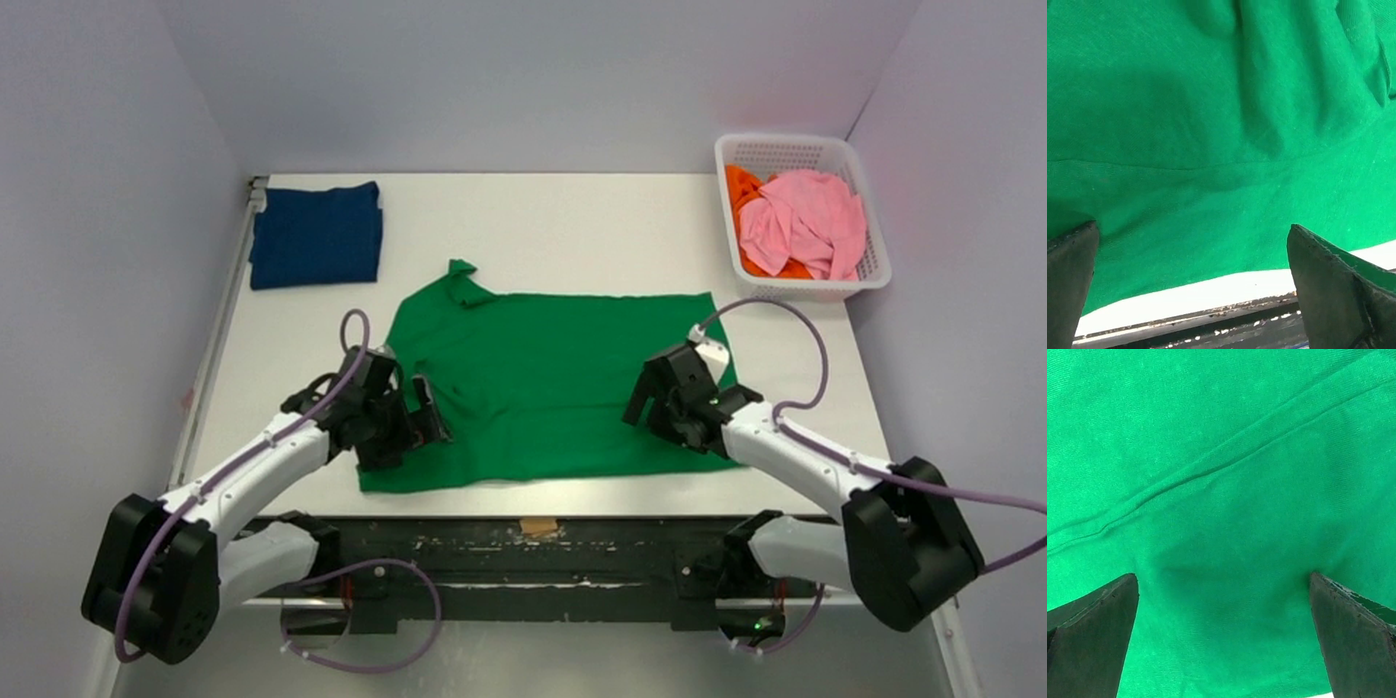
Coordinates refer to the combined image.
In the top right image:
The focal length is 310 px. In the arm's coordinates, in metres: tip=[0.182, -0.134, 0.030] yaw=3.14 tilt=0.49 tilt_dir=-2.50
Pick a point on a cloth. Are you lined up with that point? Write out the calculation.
Cloth: at (1187, 131)
Spot straight below the gripper: (1181, 209)
Error right in the image ≈ 0.005 m
Error up in the image ≈ 0.042 m
Image right, in the arm's axes = (cos(yaw), sin(yaw)) = (cos(3.14), sin(3.14)) = (-1.000, 0.002)
Image up, in the arm's axes = (-sin(yaw), cos(yaw)) = (-0.002, -1.000)
Move = error right · image right + error up · image up = 0.005 · (-1.000, 0.002) + 0.042 · (-0.002, -1.000) = (-0.005, -0.042) m
Target = tip + move = (0.182, -0.134) + (-0.005, -0.042) = (0.177, -0.176) m
Length of the move = √((-0.005)² + (-0.042)²) = 0.042 m
Lined up (within 0.02 m)? 0.042 ≥ 0.02, so no
